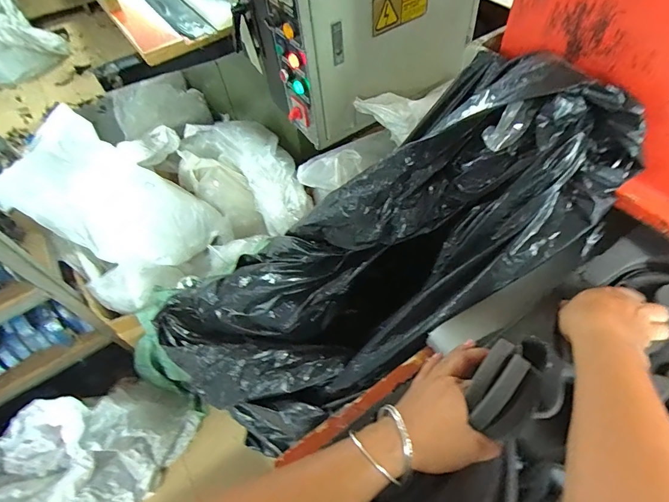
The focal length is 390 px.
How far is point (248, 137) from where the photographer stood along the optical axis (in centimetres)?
124.7

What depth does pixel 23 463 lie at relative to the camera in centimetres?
111.7

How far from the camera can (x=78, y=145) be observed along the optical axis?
119.0 centimetres

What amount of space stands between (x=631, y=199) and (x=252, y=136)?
42.44 inches

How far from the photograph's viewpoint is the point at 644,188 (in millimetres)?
420

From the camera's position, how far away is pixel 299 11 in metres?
0.72

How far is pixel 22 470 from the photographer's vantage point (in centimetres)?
112.2

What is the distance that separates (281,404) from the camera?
28.20 inches

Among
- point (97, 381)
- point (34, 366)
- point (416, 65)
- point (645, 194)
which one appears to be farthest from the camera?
point (97, 381)

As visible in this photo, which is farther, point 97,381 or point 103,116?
point 103,116

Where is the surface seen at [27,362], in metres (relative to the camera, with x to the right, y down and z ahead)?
(-0.862, 0.315, 1.139)

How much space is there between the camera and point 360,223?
580mm

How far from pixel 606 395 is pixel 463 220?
28.0cm

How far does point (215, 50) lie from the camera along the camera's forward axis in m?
1.10

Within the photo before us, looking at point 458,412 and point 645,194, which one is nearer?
point 458,412

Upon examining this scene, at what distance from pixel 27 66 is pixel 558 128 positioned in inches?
109.37

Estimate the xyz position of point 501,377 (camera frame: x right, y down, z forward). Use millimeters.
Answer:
(156, 118, 354)

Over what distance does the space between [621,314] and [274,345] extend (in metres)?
0.58

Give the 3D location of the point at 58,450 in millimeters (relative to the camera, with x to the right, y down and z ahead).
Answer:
(-774, 560, 1135)

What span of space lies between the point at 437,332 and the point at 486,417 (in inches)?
6.89

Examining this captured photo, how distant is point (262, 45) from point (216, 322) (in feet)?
2.33

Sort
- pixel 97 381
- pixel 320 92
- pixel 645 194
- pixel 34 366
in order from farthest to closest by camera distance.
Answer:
pixel 97 381
pixel 34 366
pixel 320 92
pixel 645 194

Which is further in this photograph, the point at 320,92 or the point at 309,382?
the point at 320,92
